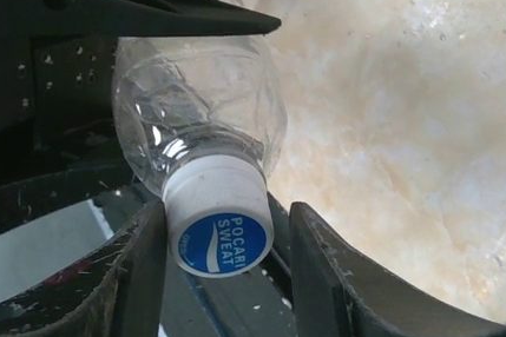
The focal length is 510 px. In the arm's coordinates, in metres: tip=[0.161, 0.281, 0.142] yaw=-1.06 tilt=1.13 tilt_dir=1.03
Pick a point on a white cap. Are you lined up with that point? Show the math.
White cap: at (219, 225)
Spot straight below the gripper: (434, 189)
Gap right in the picture ≈ 0.007 m, after correcting for the viewing angle (in raw pixels, the point is left of the landing spot)
Gap up in the picture ≈ -0.003 m
Picture right, in the arm's axes = (cos(yaw), sin(yaw)) = (cos(-1.06), sin(-1.06)) = (0.489, -0.872)
Picture up, in the arm's axes = (-sin(yaw), cos(yaw)) = (0.872, 0.489)
Move = gap right × picture right + gap up × picture up = 0.007 × (0.489, -0.872) + (-0.003) × (0.872, 0.489) = (0.001, -0.008) m
Goal = tip + move = (0.161, 0.281) + (0.001, -0.008) = (0.162, 0.273) m
Distance to move = √(0.001² + (-0.008)²) = 0.008 m
Lined up (within 0.02 m)? 0.008 < 0.02, so yes
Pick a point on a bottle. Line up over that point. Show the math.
Bottle: at (199, 107)
Spot straight below the gripper: (434, 189)
Gap right in the picture ≈ -0.018 m
Gap up in the picture ≈ 0.032 m
Picture right, in the arm's axes = (cos(yaw), sin(yaw)) = (cos(-1.06), sin(-1.06)) = (0.489, -0.872)
Picture up, in the arm's axes = (-sin(yaw), cos(yaw)) = (0.872, 0.489)
Move = gap right × picture right + gap up × picture up = -0.018 × (0.489, -0.872) + 0.032 × (0.872, 0.489) = (0.019, 0.031) m
Goal = tip + move = (0.161, 0.281) + (0.019, 0.031) = (0.180, 0.312) m
Distance to move = √(0.019² + 0.031²) = 0.036 m
Lined up already (within 0.02 m)? 0.036 ≥ 0.02, so no
